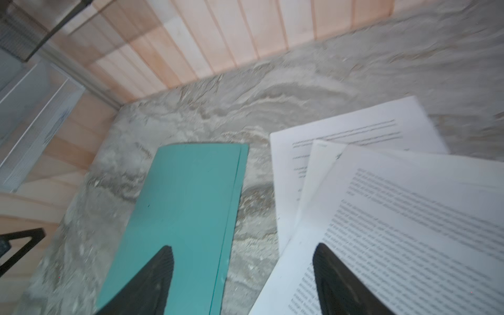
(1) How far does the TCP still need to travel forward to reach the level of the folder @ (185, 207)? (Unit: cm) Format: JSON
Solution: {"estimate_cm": 20.1}
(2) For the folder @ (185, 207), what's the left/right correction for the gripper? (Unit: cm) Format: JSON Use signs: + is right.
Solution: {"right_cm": -10.3}
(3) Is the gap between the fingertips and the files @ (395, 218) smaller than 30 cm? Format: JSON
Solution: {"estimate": true}
